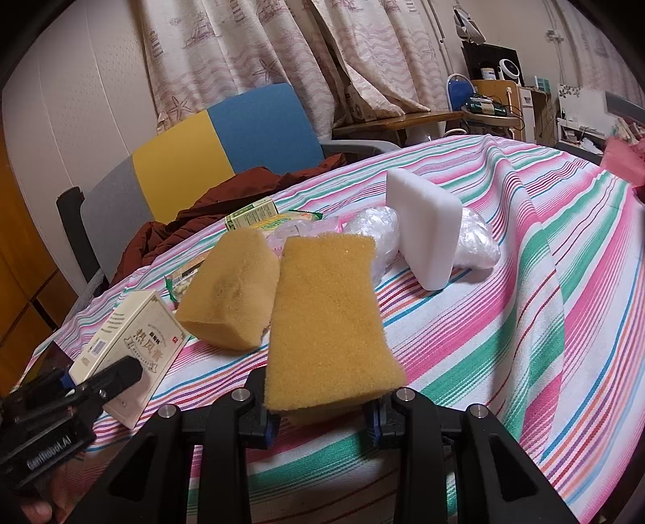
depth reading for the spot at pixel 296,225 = 18 cm
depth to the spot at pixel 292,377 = 6 cm
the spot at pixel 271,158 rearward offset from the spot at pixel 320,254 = 80 cm
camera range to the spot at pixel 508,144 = 35 cm
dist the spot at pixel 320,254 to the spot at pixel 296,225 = 10 cm
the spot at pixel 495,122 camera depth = 100 cm
